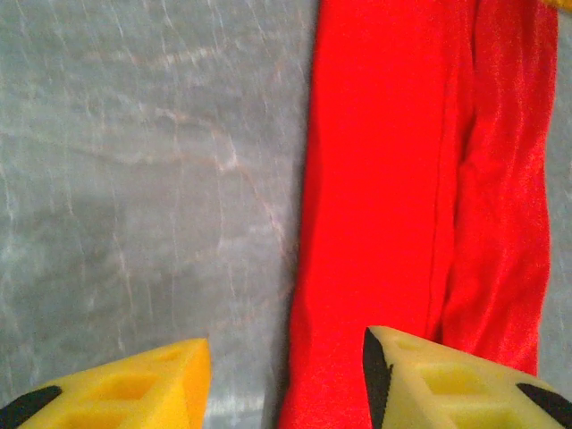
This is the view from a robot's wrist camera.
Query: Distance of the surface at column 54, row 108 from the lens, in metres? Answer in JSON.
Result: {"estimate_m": 0.134}
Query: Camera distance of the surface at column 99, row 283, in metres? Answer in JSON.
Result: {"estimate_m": 0.139}
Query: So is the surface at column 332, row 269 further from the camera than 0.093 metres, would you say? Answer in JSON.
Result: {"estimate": true}
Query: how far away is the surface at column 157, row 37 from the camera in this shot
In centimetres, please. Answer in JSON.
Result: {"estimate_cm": 15.3}
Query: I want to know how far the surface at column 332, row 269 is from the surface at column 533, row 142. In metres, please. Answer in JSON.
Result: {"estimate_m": 0.214}
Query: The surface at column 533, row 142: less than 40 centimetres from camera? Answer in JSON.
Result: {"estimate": true}
